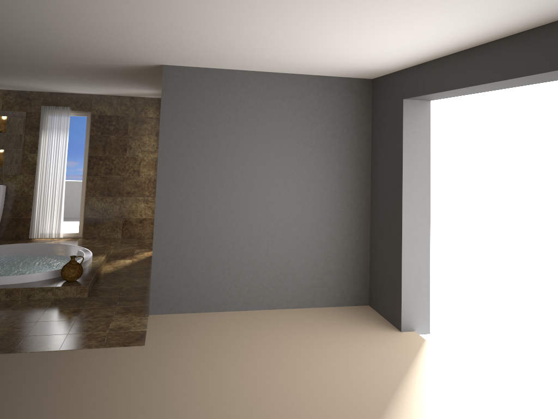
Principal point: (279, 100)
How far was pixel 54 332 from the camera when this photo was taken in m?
4.15

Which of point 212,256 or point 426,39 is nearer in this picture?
point 426,39

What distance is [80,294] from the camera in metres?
5.09

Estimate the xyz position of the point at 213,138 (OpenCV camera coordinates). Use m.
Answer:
(-0.68, 0.40, 4.94)

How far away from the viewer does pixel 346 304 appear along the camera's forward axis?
16.7ft

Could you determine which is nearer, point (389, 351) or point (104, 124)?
point (389, 351)

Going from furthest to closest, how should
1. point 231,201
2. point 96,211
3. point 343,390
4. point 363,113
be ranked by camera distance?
1. point 96,211
2. point 363,113
3. point 231,201
4. point 343,390

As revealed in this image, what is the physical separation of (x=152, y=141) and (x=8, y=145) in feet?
7.66

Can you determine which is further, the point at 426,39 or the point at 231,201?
the point at 231,201

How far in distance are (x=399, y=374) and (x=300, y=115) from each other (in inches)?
101

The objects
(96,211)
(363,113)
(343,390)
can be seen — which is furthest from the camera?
(96,211)

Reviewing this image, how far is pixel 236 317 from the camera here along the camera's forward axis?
4.66 meters

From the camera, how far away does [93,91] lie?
25.9 feet

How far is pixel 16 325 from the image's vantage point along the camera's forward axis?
428 centimetres

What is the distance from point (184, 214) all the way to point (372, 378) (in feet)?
7.54

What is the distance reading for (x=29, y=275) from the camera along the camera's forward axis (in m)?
5.17

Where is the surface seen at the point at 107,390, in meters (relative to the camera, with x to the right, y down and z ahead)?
(-1.17, 1.98, 3.22)

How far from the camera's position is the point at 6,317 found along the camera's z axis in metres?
4.47

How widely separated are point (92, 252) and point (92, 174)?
1.89 m

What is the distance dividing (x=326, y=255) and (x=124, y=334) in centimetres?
214

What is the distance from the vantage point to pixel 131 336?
4126 mm

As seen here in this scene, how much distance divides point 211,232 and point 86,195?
4.24m

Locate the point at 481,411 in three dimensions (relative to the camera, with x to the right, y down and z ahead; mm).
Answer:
(1346, 2054, 3123)
